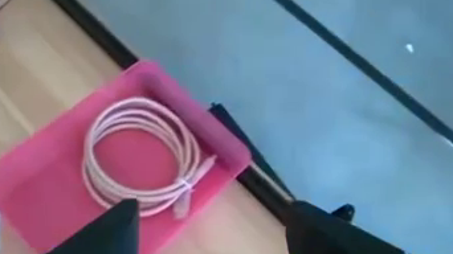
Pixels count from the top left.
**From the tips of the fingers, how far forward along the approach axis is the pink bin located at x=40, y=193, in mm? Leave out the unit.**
359

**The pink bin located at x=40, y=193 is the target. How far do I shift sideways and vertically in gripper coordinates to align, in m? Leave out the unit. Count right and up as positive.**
[-0.172, -0.175]

